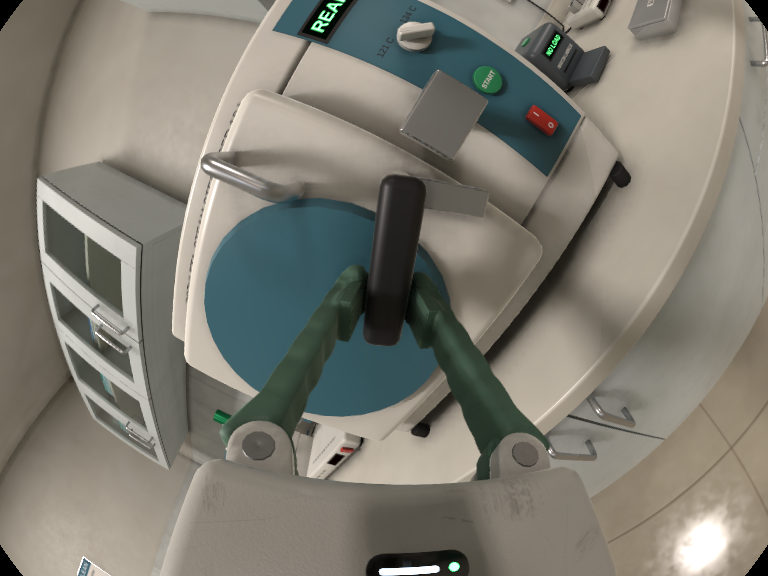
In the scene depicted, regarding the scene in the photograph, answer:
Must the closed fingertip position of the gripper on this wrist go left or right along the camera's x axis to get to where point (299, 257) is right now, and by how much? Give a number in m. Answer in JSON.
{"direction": "left", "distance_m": 0.062}

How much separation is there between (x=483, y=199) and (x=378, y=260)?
86 mm

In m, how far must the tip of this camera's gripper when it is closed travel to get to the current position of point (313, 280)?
0.059

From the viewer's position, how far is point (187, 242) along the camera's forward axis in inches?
9.43

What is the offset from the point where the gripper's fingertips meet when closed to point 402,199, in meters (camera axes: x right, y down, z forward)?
(0.008, -0.045, -0.049)

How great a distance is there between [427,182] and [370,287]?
0.249 ft

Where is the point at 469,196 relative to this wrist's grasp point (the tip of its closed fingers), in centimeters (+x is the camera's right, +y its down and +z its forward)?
(5.5, -6.2, -0.8)

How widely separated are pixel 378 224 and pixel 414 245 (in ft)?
0.069

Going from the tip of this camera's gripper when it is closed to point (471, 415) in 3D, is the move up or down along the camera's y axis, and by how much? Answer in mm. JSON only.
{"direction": "down", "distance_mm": 47}

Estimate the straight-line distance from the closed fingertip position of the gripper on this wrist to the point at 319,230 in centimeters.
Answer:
6.3

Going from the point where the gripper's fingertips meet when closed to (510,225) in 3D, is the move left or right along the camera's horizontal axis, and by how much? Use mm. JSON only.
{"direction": "right", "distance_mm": 97}

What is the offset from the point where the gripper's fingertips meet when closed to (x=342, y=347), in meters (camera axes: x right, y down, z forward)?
(-0.036, 0.047, 0.050)

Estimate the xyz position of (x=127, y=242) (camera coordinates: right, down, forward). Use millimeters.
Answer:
(-569, -101, 426)

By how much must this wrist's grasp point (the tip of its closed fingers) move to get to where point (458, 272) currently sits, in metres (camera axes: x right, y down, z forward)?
(0.057, -0.015, 0.035)

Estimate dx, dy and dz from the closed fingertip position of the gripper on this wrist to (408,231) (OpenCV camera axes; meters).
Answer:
(0.011, -0.031, -0.042)

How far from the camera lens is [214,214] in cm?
18.7

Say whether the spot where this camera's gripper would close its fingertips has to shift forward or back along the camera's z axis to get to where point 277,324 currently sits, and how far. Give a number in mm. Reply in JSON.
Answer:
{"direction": "forward", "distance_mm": 40}

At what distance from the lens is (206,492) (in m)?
0.037

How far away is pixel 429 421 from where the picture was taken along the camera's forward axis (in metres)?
0.379

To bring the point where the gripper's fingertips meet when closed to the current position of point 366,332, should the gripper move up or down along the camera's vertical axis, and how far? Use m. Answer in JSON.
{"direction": "down", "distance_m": 0.024}
